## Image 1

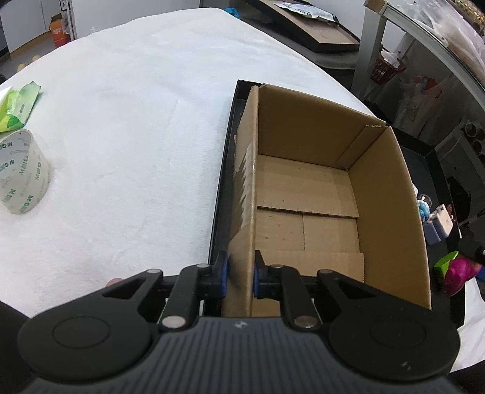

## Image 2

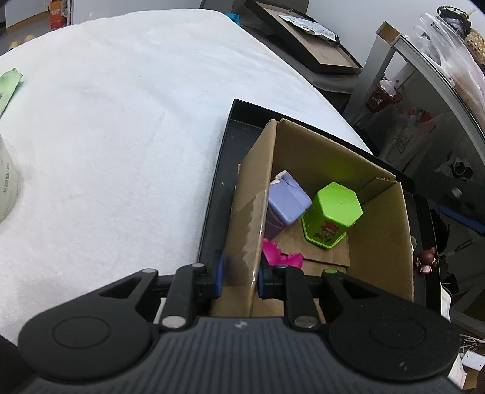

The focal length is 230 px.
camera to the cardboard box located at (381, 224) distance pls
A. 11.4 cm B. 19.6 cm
B.
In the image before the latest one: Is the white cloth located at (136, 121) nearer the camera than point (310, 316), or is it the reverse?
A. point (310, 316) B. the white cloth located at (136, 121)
A.
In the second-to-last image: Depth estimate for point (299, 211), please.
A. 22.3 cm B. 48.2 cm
A.
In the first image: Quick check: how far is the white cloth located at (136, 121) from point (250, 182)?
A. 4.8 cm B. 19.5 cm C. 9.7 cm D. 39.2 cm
B.
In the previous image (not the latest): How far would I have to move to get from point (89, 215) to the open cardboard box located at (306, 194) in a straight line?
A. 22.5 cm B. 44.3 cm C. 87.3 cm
A.
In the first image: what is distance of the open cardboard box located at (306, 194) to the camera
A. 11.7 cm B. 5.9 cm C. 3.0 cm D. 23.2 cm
D.
